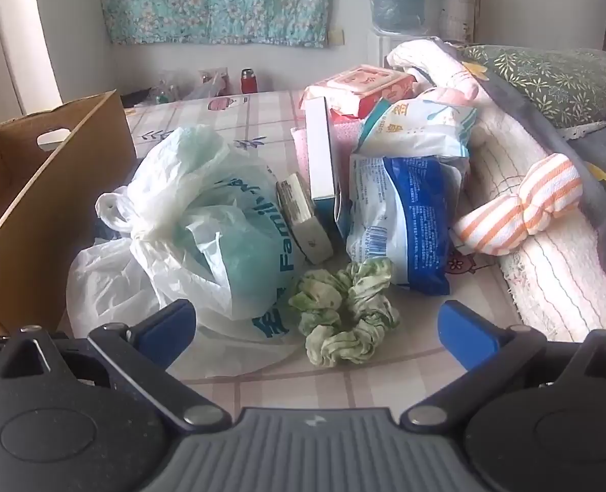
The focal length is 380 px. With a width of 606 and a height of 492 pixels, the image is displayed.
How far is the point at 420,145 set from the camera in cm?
35.8

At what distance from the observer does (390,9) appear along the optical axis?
1.49m

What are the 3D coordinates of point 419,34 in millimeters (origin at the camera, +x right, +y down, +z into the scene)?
(545, -988, 1546)

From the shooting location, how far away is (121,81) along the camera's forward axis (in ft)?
6.32

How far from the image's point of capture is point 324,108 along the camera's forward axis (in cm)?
34.8

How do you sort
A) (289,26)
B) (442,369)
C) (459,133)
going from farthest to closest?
1. (289,26)
2. (459,133)
3. (442,369)

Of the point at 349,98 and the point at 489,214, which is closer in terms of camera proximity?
the point at 489,214

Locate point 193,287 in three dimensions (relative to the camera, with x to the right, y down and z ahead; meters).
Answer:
(-0.074, 0.028, 0.253)

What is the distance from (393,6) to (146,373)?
1845 mm

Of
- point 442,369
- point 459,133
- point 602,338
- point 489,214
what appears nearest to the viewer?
point 602,338

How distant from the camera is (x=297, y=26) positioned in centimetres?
174.4

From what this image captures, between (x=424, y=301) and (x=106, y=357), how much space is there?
27.7 centimetres

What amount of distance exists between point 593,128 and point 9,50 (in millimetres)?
2140

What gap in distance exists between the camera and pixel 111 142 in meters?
0.47

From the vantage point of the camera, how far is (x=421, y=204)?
316 millimetres

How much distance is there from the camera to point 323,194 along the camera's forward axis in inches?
12.43

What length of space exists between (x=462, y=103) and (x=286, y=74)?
67.98 inches

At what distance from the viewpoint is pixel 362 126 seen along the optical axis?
41.2cm

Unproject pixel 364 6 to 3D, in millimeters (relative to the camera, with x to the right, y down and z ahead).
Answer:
(304, -1216, 1659)

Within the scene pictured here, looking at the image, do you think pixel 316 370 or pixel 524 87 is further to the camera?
pixel 524 87

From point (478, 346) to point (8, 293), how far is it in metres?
0.34

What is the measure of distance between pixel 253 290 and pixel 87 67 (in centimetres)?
194.5

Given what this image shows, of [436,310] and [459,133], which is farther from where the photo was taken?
[459,133]
